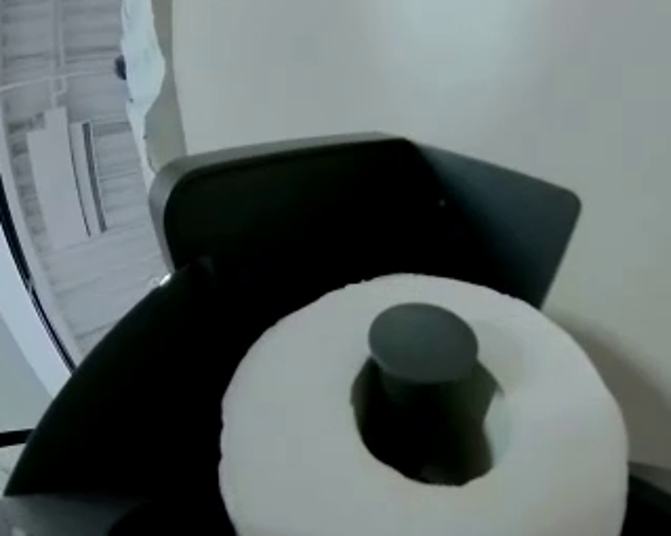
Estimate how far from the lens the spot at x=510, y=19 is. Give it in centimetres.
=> 8.3 cm, roughly.
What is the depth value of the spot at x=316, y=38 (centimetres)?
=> The camera is 15.9 cm from the spot at x=316, y=38.
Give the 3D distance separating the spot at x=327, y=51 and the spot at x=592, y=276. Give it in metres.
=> About 0.167 m.
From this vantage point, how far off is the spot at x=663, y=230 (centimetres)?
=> The camera is 6.6 cm from the spot at x=663, y=230.
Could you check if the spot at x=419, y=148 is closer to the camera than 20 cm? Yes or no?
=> Yes
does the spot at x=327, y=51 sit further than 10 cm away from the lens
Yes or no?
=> Yes
